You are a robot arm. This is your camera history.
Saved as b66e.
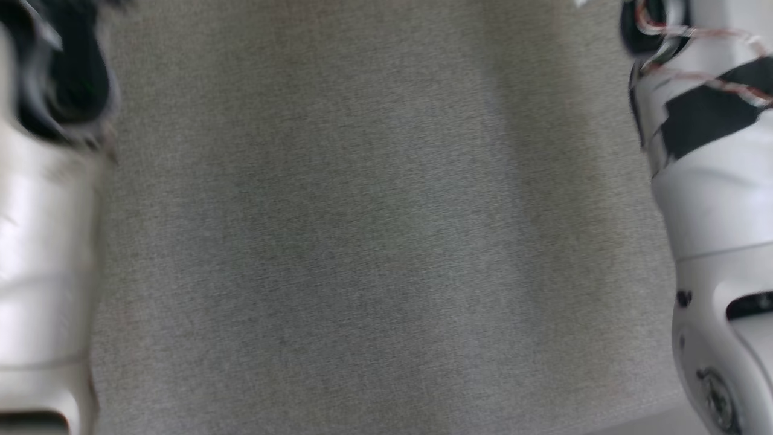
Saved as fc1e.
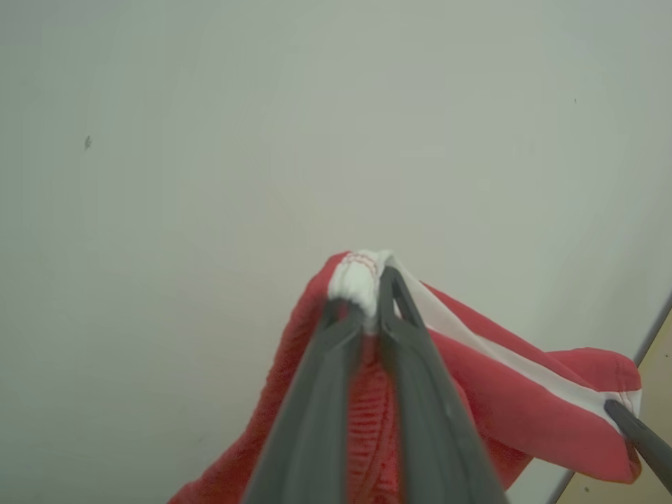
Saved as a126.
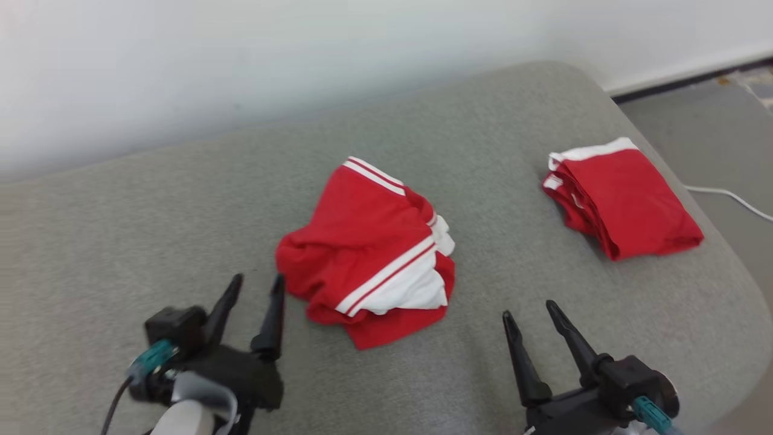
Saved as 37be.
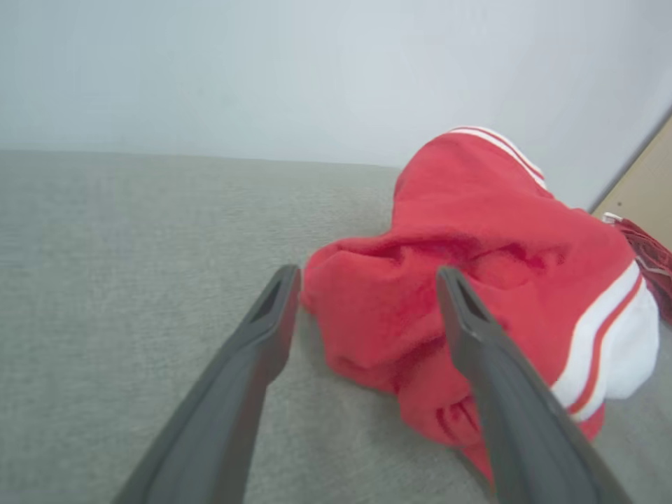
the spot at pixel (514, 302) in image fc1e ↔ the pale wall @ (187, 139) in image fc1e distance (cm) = 57.1
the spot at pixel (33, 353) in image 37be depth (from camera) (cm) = 13.9
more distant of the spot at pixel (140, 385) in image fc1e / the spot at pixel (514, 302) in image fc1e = spot at pixel (514, 302) in image fc1e
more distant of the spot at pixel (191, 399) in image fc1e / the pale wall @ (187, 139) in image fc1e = spot at pixel (191, 399) in image fc1e
